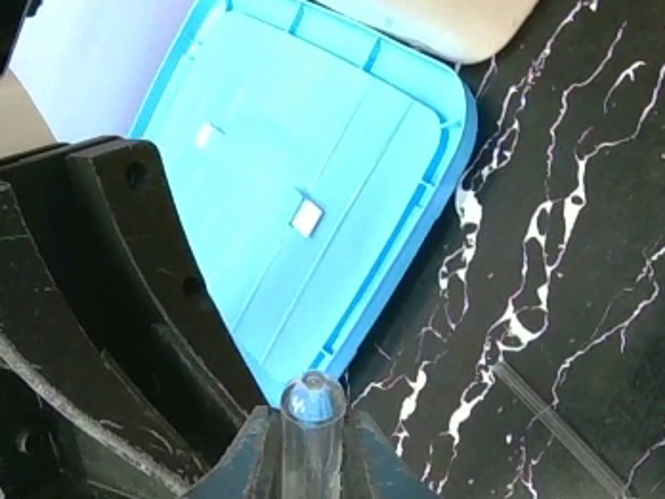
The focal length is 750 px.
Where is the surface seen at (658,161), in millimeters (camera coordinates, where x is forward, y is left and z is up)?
(349, -149, 40)

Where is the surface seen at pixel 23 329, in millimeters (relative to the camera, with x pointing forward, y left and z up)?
(157, 66, -17)

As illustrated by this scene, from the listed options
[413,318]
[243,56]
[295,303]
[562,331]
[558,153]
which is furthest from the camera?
[243,56]

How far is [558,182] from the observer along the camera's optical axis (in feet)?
1.256

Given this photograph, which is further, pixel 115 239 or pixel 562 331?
pixel 562 331

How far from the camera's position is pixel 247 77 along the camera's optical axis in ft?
1.908

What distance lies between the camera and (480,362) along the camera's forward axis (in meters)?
0.383

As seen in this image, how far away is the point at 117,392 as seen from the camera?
0.163 metres

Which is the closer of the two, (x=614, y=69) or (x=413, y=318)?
(x=614, y=69)

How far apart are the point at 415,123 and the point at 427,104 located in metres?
0.013

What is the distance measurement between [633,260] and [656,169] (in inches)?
1.71

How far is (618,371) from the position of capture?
33.3 centimetres

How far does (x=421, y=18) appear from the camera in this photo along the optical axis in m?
0.399

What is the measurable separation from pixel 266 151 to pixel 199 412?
14.79 inches

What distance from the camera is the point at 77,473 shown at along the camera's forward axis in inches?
7.08

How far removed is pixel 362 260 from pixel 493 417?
128mm

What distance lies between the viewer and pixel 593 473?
326 millimetres

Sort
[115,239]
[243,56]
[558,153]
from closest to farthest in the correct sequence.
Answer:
[115,239] < [558,153] < [243,56]

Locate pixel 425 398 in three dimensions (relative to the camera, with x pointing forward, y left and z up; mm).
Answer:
(401, -50, -81)

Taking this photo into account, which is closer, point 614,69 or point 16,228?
point 16,228

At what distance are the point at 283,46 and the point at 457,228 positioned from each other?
0.224m

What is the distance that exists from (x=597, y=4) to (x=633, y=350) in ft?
0.595

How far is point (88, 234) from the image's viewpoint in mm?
188
